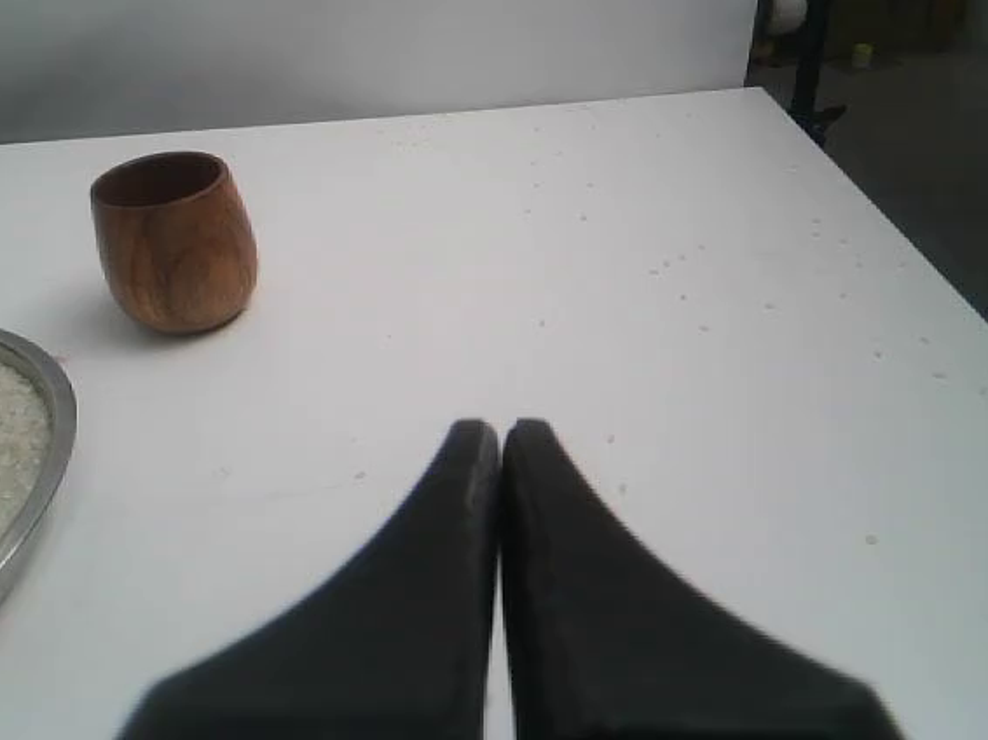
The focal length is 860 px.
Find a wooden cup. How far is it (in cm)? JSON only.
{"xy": [171, 243], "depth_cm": 41.1}
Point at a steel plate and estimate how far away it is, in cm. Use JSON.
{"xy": [41, 480], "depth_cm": 32.5}
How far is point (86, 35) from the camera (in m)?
0.679
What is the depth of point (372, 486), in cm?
36.0
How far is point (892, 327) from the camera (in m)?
0.432
